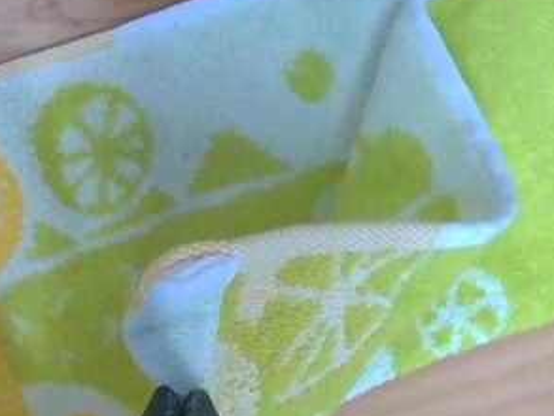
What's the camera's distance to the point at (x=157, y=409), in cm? 12.7
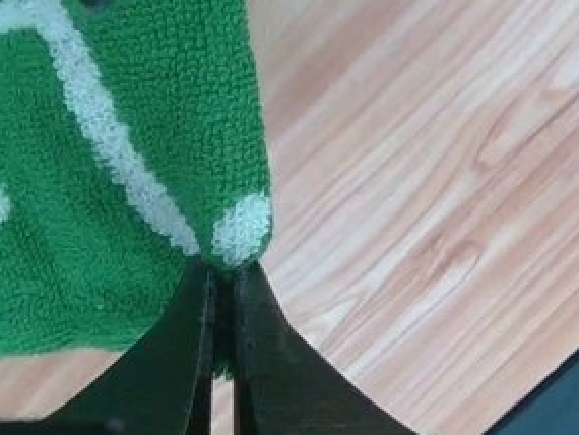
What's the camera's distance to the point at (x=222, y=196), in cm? 13.4
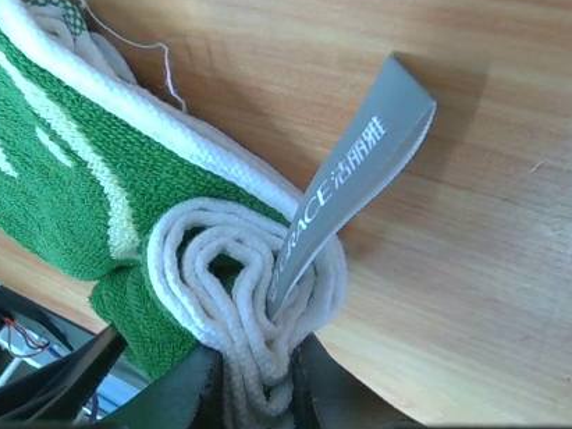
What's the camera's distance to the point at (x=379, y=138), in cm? 9.5
